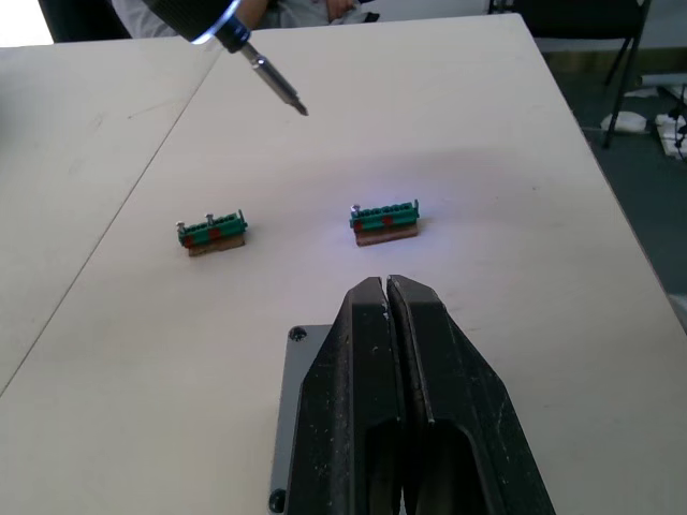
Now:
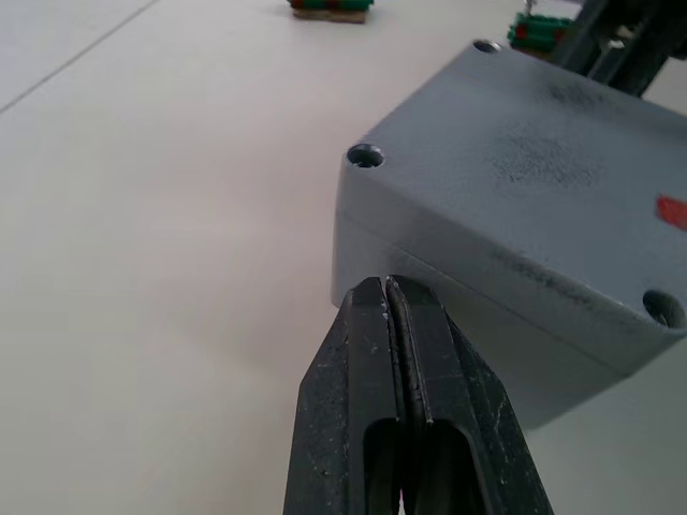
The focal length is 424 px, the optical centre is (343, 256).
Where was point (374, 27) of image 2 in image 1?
[253, 246]
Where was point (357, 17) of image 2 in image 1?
[239, 241]
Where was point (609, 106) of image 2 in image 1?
hidden
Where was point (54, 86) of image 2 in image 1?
[17, 388]
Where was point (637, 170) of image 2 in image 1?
hidden
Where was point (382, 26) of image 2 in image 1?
[259, 242]
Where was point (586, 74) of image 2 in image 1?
hidden
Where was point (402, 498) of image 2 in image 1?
on the gripper
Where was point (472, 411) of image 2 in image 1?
on the gripper
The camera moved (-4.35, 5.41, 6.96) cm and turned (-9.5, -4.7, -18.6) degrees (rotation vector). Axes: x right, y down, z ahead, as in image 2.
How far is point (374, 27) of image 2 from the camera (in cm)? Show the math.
Match in image 1: (253, 246)
Lens distortion: small
Without the rotation = (253, 246) rotated by (9.5, 4.7, 18.6) degrees = (306, 153)
Shift in y = 153 - 27 = 126 px
Pixels from centre = 153 - 256 = -103 px
Depth = (focal length * move down - pixels from centre * move ahead) / shift = (424 * 5.41 - (-103) * 6.96) / 126 = (2293.84 - (-716.88)) / 126 = 3010.72 / 126 = 23.9 cm
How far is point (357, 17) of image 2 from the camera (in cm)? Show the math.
Match in image 1: (239, 241)
Lens distortion: small
Without the rotation = (239, 241) rotated by (9.5, 4.7, 18.6) degrees = (294, 144)
Shift in y = 144 - 17 = 127 px
Pixels from centre = 144 - 256 = -112 px
Depth = (focal length * move down - pixels from centre * move ahead) / shift = (424 * 5.41 - (-112) * 6.96) / 127 = (2293.84 - (-779.52)) / 127 = 3073.36 / 127 = 24.2 cm
